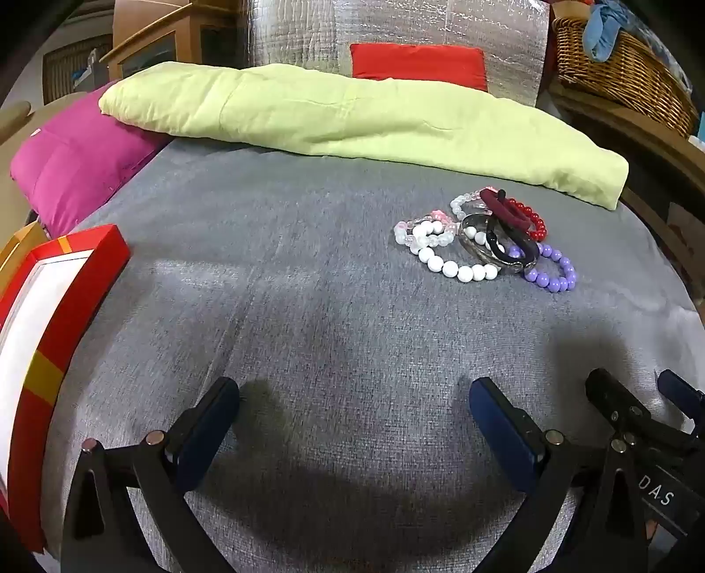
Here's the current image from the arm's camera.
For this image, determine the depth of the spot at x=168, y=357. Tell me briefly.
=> Somewhere near 4.6 inches.
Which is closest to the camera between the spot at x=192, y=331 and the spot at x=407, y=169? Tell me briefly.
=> It's the spot at x=192, y=331.
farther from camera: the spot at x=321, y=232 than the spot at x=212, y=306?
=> yep
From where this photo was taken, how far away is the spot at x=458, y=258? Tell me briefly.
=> That's 6.7 inches.
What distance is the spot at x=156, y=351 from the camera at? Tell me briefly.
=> Its depth is about 4.7 inches.
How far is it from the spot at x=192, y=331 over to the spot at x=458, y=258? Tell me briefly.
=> roughly 6.7 inches
